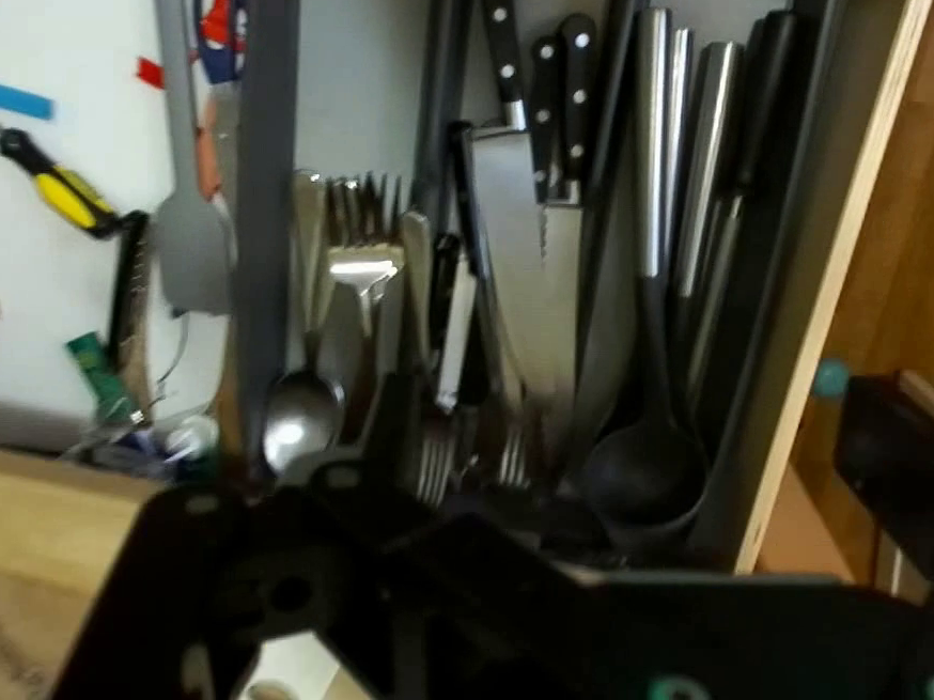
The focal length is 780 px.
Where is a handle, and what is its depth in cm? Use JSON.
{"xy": [579, 28], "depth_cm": 47.8}
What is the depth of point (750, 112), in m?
0.470
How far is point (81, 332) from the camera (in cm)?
60.9
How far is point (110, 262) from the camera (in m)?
0.589
